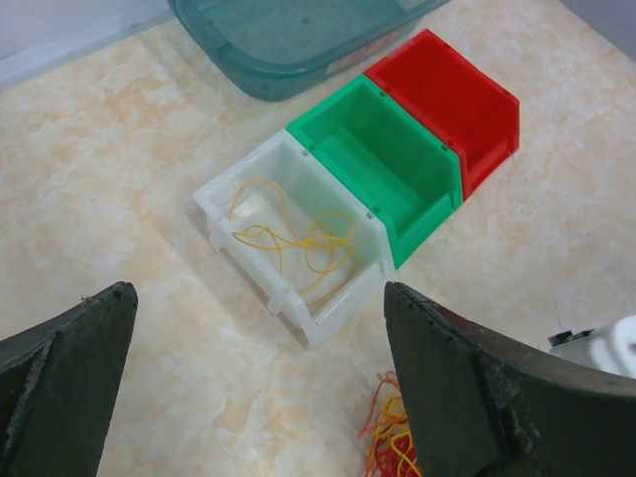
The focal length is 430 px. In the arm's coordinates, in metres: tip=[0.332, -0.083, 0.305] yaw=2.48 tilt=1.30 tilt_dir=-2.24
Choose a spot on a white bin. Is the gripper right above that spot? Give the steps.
White bin: pixel (278, 163)
Where the gripper would land: (245, 384)
Offset right in the image: about 0.030 m
Offset up in the image: about 0.219 m
Image right, in the arm's axes = (cos(yaw), sin(yaw)) = (cos(2.48), sin(2.48)) = (-0.789, 0.614)
Image up, in the arm's axes = (-sin(yaw), cos(yaw)) = (-0.614, -0.789)
Move = offset right * image right + offset up * image up = 0.030 * (-0.789, 0.614) + 0.219 * (-0.614, -0.789) = (-0.158, -0.154) m
New position = tip + move = (0.332, -0.083) + (-0.158, -0.154) = (0.174, -0.237) m
Length of the move = sqrt((-0.158)^2 + (-0.154)^2) = 0.221 m
Lined up (within 0.02 m)? 0.221 >= 0.02, so no
